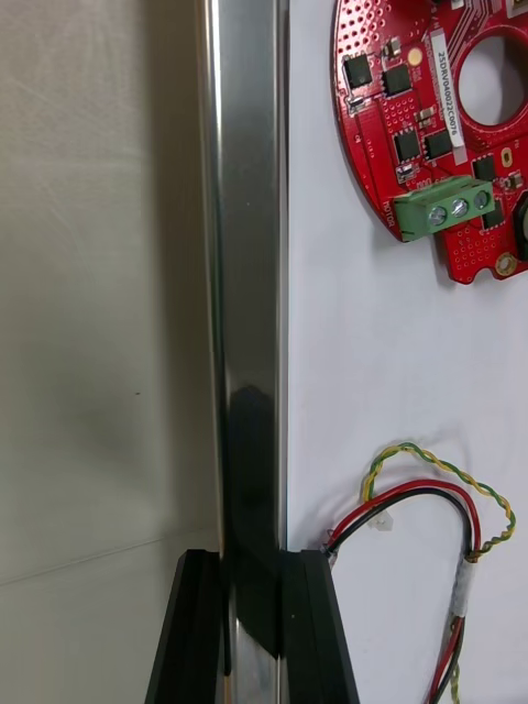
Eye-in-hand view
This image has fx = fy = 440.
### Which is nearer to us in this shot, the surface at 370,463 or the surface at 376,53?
the surface at 376,53

